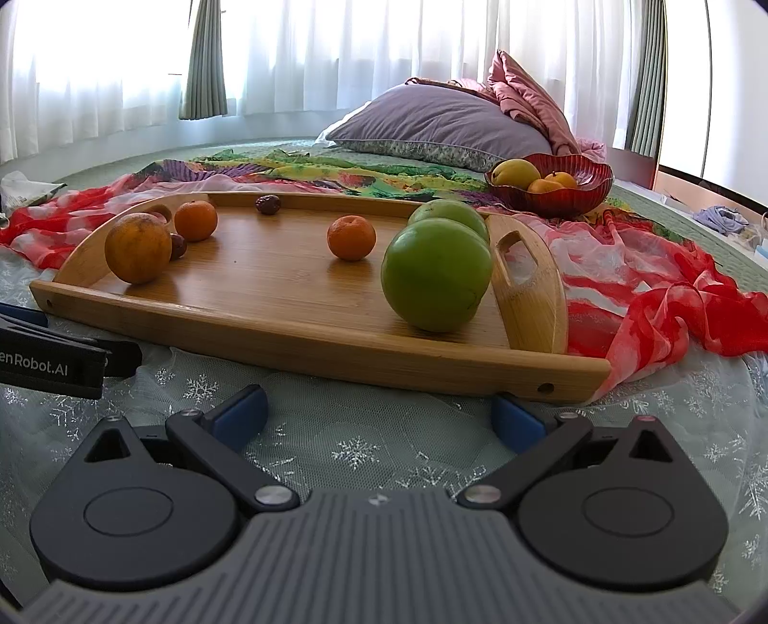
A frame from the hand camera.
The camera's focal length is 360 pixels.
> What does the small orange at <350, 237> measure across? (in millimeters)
approximately 34 mm
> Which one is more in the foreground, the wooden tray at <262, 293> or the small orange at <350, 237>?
the wooden tray
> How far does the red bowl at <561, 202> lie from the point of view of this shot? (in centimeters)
approximately 44.6 cm
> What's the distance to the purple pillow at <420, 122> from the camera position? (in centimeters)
approximately 90.0 cm
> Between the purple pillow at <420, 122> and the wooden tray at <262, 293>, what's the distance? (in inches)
approximately 34.2 in
